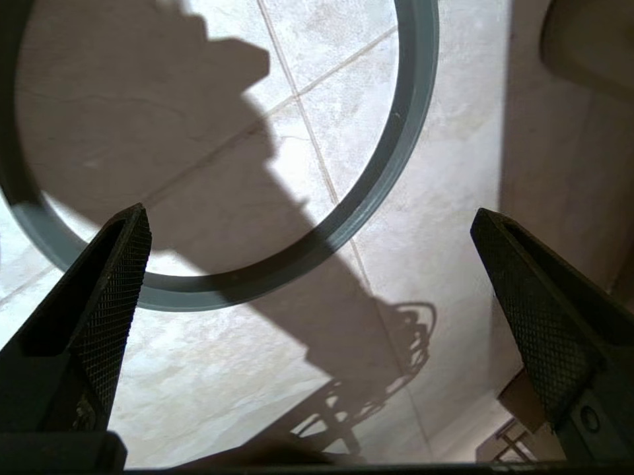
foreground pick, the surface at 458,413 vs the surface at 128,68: the surface at 128,68
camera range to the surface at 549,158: 0.487 meters
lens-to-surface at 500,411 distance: 1.228 meters
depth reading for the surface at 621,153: 0.593 meters
